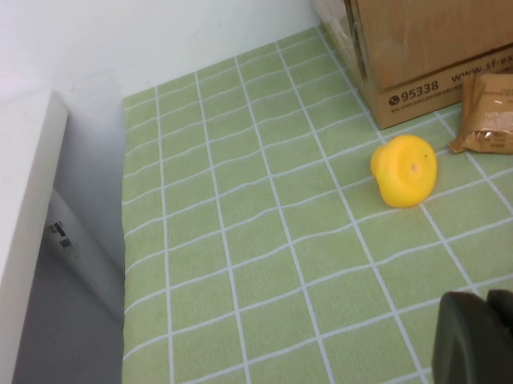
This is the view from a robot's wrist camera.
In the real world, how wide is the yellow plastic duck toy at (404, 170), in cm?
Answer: 4.2 centimetres wide.
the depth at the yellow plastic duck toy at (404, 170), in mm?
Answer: Close to 367 millimetres.
